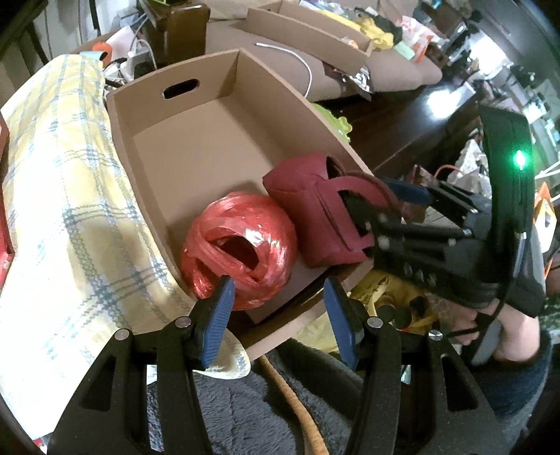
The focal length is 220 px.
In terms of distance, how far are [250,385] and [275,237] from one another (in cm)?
15.7

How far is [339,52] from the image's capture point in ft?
1.402

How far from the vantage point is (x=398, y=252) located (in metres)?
0.106

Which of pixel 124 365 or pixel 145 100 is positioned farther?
pixel 145 100

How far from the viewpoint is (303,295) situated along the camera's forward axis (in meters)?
0.241

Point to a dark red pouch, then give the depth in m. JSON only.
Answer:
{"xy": [315, 214], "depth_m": 0.186}

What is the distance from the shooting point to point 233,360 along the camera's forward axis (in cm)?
13.0

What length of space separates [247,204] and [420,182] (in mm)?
962

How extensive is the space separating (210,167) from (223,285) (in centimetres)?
25.5

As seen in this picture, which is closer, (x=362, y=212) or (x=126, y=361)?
(x=126, y=361)

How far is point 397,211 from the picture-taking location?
136mm

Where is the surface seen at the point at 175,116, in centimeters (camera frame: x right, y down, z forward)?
(-18.9, -20.1, 33.2)

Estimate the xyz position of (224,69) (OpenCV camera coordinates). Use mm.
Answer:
(-94, -278, 304)

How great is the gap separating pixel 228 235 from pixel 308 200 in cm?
7.5

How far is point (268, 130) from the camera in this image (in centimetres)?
34.9

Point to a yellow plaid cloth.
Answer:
(63, 196)

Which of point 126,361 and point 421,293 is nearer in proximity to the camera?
point 126,361

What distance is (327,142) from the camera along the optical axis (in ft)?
0.839

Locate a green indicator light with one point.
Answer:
[520, 159]

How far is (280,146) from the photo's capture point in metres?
0.344
